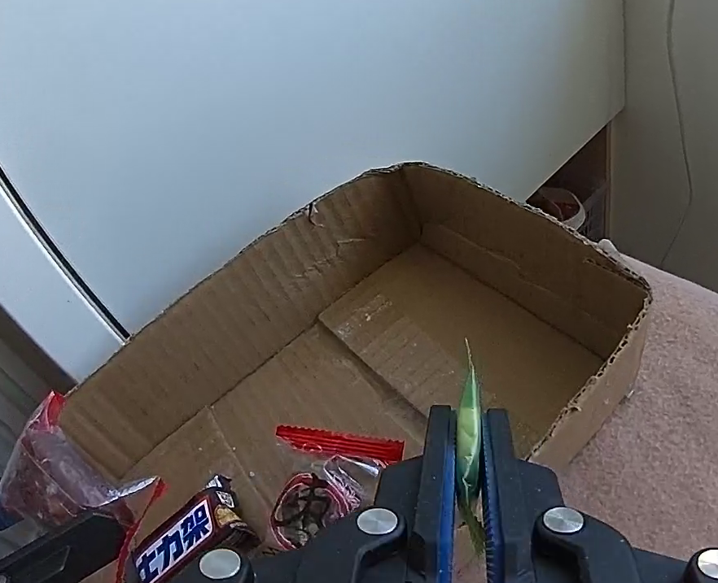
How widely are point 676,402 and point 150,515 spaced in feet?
0.874

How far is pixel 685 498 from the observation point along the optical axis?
15.8 centimetres

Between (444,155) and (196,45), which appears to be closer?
(196,45)

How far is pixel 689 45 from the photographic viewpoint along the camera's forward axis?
1.413 ft

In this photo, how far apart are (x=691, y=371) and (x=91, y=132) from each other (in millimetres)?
318

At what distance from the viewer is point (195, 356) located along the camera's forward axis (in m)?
0.258

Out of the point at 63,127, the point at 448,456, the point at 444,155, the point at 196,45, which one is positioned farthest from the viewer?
the point at 444,155

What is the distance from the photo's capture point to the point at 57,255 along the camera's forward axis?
236 mm

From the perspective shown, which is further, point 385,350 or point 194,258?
point 194,258

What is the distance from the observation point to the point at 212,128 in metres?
0.269

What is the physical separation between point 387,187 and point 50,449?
214 mm

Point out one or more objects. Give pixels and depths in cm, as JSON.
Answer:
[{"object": "small red-edged packet", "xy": [316, 494], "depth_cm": 18.4}, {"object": "box", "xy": [263, 279], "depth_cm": 26.5}, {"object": "thin green packet", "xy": [468, 425], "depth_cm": 10.9}]

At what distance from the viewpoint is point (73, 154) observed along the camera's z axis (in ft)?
0.729

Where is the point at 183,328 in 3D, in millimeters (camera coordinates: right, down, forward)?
(-92, 19, 250)

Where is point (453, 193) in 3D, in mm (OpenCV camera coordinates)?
(47, -51, 251)

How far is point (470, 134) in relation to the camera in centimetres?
41.2

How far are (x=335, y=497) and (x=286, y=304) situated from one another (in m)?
0.122

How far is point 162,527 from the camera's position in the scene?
19.9 centimetres
